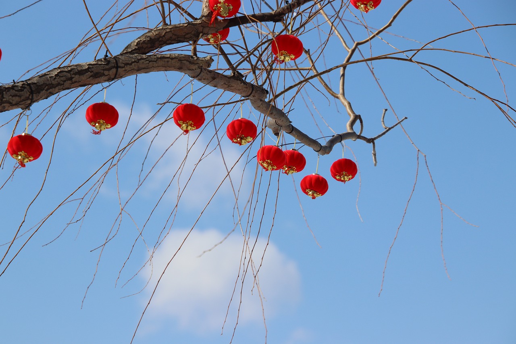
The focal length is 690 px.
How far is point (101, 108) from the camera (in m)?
3.95
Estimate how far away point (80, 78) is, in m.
3.38
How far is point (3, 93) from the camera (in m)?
3.19
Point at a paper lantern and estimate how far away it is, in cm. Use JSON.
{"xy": [25, 148], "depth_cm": 389.2}
